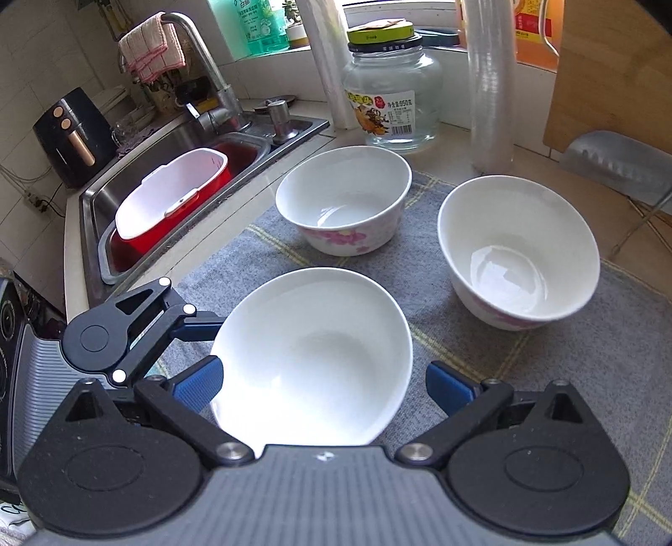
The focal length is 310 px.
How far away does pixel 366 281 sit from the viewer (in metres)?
0.169

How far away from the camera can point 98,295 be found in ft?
1.130

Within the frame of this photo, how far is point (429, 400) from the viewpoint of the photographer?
17.3 centimetres

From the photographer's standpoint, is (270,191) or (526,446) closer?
(526,446)

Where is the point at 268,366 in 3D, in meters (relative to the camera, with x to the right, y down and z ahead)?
(-0.035, 0.047, 0.185)

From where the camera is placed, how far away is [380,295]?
16.2 cm

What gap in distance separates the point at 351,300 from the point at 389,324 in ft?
0.099

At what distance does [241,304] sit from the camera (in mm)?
183

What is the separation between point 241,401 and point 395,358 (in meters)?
0.082

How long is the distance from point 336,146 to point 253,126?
0.799 ft

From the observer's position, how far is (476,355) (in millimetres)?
180

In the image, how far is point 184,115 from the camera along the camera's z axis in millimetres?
789

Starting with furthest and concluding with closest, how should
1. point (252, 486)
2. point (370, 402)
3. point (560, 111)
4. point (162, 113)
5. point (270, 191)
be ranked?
point (162, 113) → point (270, 191) → point (560, 111) → point (370, 402) → point (252, 486)

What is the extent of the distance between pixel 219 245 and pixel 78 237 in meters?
0.445

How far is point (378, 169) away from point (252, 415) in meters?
0.217

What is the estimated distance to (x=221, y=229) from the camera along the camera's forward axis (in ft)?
1.099

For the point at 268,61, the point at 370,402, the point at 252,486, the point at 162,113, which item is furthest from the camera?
the point at 162,113

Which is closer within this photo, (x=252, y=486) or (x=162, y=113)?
(x=252, y=486)

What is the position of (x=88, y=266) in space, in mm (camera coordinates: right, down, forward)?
(-380, -37, 397)

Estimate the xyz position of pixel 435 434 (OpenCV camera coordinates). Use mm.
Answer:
(25, 33, 62)

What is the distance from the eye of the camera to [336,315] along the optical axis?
186mm

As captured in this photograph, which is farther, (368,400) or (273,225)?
(273,225)

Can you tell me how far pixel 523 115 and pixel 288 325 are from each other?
0.338m
